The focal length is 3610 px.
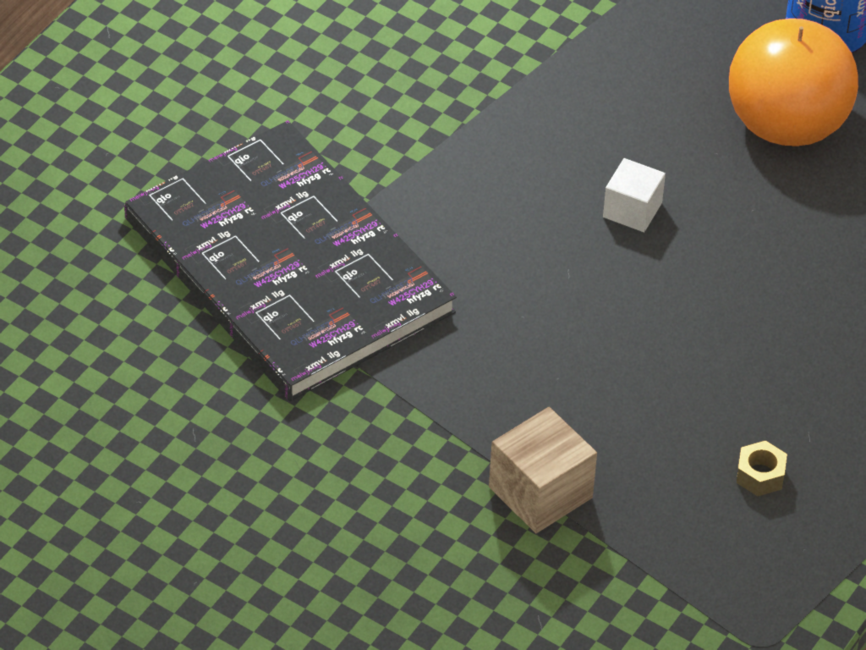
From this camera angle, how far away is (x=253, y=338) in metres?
2.060

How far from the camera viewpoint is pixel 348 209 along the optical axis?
212.7 centimetres

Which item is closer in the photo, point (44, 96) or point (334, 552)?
point (334, 552)

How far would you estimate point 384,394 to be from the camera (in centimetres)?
205.5

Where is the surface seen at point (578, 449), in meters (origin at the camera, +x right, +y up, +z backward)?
(0.079, -0.068, -1.980)

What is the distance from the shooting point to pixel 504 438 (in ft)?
6.506

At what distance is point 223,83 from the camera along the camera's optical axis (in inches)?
87.06

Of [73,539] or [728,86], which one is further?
[728,86]

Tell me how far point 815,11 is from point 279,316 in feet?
1.304

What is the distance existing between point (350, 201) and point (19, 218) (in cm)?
19.6

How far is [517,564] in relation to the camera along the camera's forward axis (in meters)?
1.979

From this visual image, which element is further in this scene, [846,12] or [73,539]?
[846,12]

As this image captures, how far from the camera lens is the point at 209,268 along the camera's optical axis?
82.42 inches

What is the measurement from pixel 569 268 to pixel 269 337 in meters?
0.188

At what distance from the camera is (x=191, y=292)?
2100 millimetres

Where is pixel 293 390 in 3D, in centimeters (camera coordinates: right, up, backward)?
(-7.9, -3.7, -204.7)

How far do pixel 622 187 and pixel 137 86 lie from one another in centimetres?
30.9
